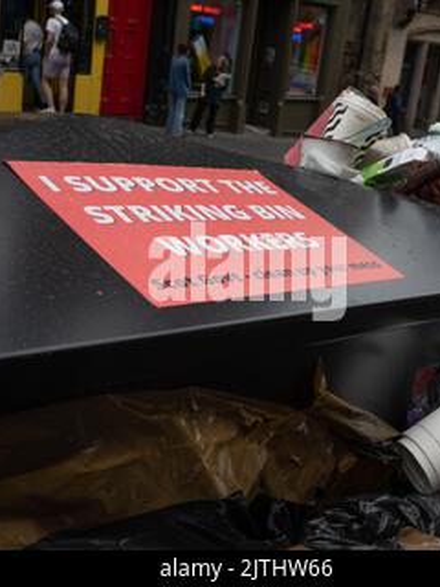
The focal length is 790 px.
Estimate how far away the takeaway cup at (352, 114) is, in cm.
264.6
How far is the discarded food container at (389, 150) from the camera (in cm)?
272.5
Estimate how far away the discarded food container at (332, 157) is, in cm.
264.6
